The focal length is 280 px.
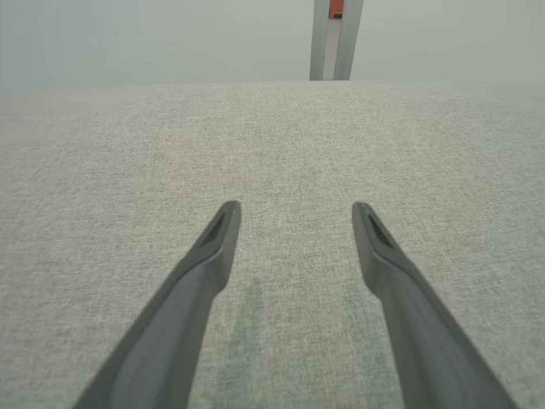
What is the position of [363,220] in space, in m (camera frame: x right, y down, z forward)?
(0.030, 0.005, 0.091)

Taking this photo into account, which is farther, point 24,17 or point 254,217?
point 24,17

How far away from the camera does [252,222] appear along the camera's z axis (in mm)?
163

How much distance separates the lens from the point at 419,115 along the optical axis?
0.25m

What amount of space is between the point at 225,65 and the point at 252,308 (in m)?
0.58

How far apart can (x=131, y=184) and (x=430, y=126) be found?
247mm

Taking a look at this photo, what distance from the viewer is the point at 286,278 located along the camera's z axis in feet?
0.46

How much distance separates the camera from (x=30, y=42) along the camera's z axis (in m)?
0.52

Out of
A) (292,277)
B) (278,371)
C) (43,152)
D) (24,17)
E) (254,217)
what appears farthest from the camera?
(24,17)

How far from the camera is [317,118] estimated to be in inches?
9.83

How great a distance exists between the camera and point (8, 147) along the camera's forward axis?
22.6 cm

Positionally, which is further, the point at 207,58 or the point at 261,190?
the point at 207,58

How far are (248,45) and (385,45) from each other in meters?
0.30

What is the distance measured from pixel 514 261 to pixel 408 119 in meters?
0.15

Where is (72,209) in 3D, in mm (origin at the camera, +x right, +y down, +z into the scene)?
(-122, 3, 173)

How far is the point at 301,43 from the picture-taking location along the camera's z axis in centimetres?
57.4

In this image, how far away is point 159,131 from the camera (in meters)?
0.23

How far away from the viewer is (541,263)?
0.14 m

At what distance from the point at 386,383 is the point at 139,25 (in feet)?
2.16

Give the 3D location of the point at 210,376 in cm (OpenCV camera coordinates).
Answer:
(-2.4, 6.9, 11.3)

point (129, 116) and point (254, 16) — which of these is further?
point (254, 16)

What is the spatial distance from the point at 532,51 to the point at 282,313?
924 millimetres

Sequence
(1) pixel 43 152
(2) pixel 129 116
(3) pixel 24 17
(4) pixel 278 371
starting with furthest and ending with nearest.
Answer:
(3) pixel 24 17 → (2) pixel 129 116 → (1) pixel 43 152 → (4) pixel 278 371
